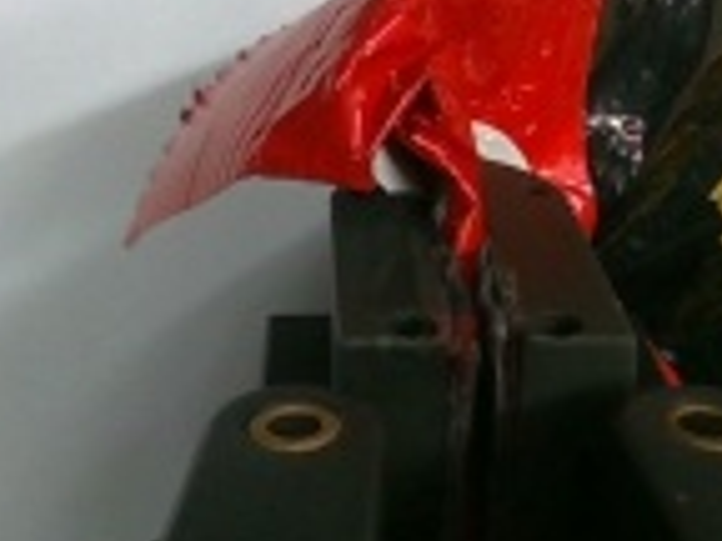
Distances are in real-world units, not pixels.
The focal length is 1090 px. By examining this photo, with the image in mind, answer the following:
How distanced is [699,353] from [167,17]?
9.2 cm

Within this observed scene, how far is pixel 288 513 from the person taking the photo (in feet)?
0.215

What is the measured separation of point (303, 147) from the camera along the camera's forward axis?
9.0 centimetres

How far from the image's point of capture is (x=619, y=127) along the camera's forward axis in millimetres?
115

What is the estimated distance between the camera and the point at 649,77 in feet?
0.379

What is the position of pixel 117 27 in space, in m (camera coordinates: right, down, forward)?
(-0.036, -0.035, 0.157)

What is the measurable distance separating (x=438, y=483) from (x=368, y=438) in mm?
11

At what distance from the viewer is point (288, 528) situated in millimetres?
64

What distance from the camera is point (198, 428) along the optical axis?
0.140 meters

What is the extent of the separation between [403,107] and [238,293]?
0.202 feet

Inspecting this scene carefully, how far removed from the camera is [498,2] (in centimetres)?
9.8

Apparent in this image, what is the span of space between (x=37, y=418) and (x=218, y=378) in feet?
0.076

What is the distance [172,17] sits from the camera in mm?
160

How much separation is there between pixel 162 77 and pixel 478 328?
0.086 m

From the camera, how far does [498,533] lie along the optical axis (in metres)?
0.082

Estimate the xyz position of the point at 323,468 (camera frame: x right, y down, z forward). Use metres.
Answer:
(-0.002, 0.013, 0.070)

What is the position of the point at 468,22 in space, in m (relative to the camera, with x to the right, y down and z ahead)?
(0.010, -0.022, 0.097)

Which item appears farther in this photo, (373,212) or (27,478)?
(27,478)

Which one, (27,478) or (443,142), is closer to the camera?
(443,142)

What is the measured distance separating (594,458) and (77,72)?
102mm
